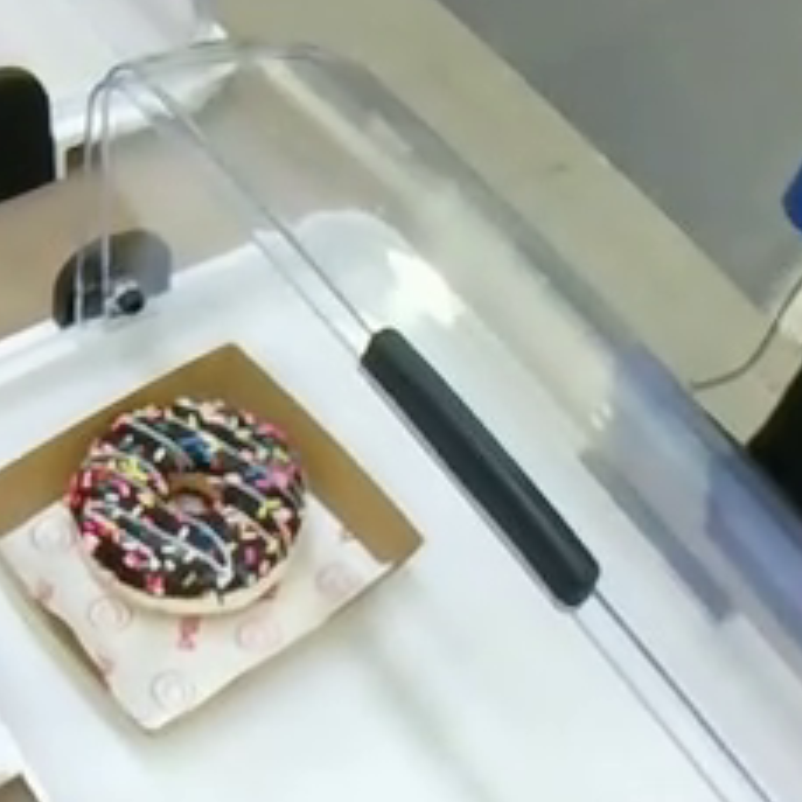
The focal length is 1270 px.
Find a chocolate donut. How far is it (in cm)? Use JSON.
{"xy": [187, 495], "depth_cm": 50.1}
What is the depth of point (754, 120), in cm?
220.1
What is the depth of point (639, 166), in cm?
207.9
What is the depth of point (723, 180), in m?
2.09
